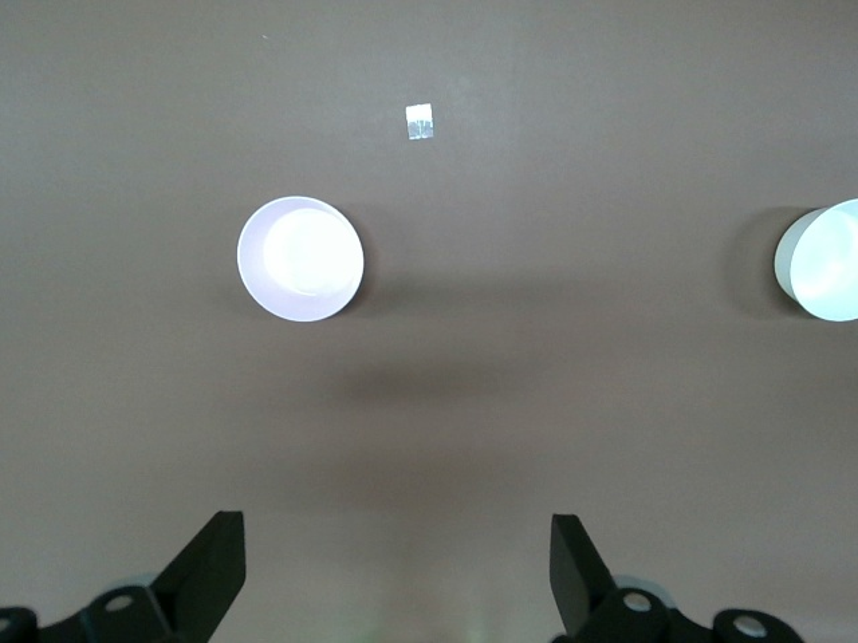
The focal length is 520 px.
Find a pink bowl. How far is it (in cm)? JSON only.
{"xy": [302, 259], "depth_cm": 53.4}
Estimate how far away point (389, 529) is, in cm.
61.5
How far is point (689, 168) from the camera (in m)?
0.512
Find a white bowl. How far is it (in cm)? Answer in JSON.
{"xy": [825, 261], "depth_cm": 52.1}
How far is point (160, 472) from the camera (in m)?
0.596
